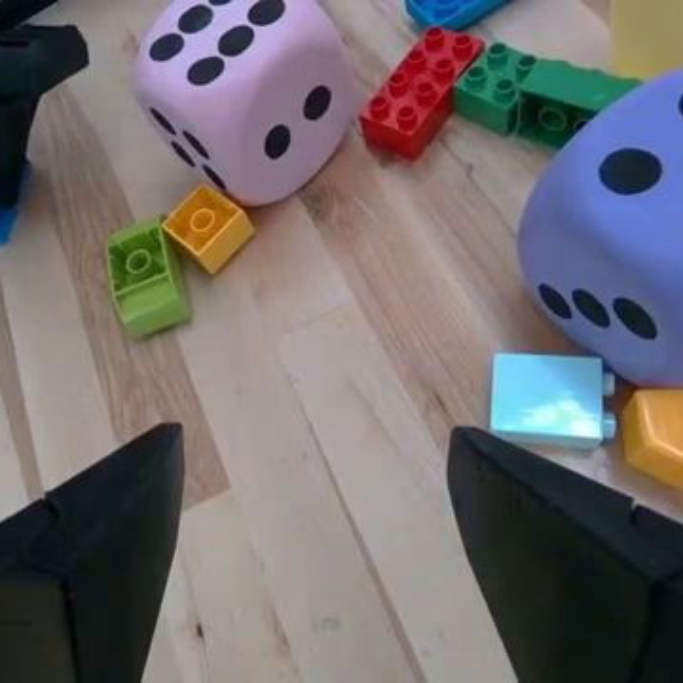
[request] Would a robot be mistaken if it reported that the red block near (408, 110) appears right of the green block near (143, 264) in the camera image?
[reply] no
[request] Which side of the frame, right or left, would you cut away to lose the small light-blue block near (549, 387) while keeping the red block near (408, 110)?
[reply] right
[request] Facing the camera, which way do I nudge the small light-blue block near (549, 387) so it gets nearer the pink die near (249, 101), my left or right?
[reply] right
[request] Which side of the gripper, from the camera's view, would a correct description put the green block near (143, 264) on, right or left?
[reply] left
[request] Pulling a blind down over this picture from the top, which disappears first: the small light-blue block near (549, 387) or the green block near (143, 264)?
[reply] the green block
